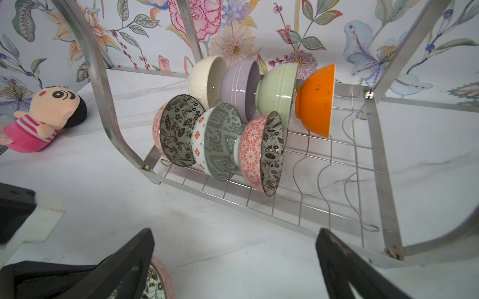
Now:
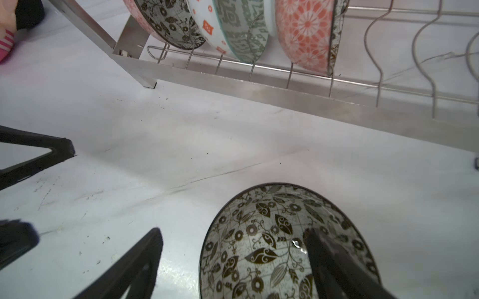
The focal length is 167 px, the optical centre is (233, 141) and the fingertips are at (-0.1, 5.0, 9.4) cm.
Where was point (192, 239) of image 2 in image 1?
out of view
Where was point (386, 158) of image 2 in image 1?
[313, 254]
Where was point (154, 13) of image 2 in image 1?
[170, 141]
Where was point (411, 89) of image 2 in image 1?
[318, 208]
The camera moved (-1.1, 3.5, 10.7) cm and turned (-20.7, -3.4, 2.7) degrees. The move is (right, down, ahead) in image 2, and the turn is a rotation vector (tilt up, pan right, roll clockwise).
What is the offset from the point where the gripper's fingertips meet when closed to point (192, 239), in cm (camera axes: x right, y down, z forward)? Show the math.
In image 1: out of view, so can't triangulate
Depth by eye ~ 18.3 cm
Right of the camera ~ -4.4 cm
Down from the camera ~ 10.1 cm
Offset = (right, down, depth) - fingertips = (-4.4, 10.1, 18.3) - (-0.1, 5.0, 9.4) = (-4.3, 5.1, 8.9) cm
Would the fingertips close on that exact spot? no
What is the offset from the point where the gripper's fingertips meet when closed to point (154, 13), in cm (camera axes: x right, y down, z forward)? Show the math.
In image 1: (170, 141)
Lens distortion: small, but non-square pixels can throw off triangulation
Depth by eye ~ 19.7 cm
Right of the camera ~ -9.3 cm
Down from the camera ~ -14.2 cm
Offset = (right, down, depth) - fingertips = (-9.3, -14.2, 19.7) - (-0.1, 5.0, 9.4) = (-9.2, -19.2, 10.3) cm
Would the fingertips close on that exact spot? no
